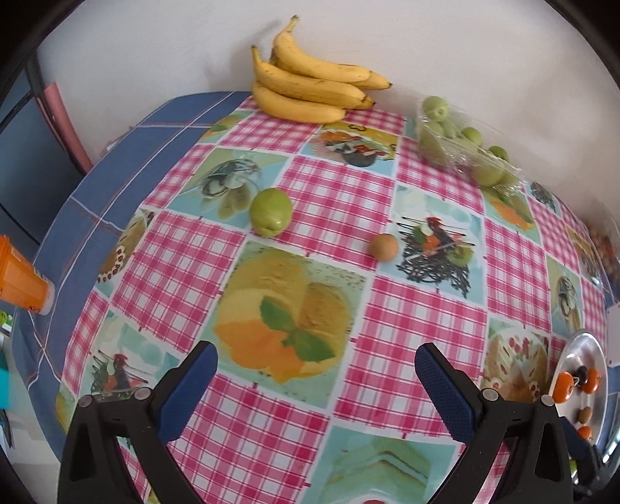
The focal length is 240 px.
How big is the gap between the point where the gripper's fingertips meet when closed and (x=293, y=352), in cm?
5.0

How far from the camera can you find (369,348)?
0.173m

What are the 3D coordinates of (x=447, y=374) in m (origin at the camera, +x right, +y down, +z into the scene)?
(0.053, 0.040, 0.077)

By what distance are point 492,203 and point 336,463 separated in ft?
1.111

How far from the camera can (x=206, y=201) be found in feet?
0.768

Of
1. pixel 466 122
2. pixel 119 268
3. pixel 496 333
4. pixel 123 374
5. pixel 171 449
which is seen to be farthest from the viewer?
pixel 466 122

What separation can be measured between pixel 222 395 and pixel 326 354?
8.6 cm

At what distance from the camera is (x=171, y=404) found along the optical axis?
6.1 centimetres

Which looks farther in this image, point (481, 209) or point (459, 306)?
point (481, 209)

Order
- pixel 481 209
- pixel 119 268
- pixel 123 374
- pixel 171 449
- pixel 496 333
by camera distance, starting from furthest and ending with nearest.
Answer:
pixel 481 209 → pixel 119 268 → pixel 496 333 → pixel 123 374 → pixel 171 449

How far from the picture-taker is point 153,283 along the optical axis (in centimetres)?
19.2

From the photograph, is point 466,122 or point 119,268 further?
point 466,122

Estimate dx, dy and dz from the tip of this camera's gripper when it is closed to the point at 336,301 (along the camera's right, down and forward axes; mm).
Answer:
(18, -12, 59)

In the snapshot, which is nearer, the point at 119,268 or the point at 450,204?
the point at 119,268

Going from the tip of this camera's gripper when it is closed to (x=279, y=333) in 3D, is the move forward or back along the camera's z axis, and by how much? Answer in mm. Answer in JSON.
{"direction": "forward", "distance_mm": 47}

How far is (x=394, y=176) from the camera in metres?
0.250

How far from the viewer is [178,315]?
180 mm

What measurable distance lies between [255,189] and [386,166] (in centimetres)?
15.7

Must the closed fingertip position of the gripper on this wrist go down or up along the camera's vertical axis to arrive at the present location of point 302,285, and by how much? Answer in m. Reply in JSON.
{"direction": "up", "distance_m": 0.025}

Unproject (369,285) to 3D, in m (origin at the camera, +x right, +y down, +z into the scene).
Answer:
(0.046, 0.011, 0.196)

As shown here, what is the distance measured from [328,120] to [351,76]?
8.2 cm

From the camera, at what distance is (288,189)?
24.0 centimetres

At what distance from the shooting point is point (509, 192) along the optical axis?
0.231m

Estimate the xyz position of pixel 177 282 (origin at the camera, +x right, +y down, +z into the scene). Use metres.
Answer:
(-0.126, 0.009, 0.193)

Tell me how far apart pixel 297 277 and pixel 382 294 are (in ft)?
0.236

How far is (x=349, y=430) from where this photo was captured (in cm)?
14.5

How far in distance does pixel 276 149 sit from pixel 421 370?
0.281 m
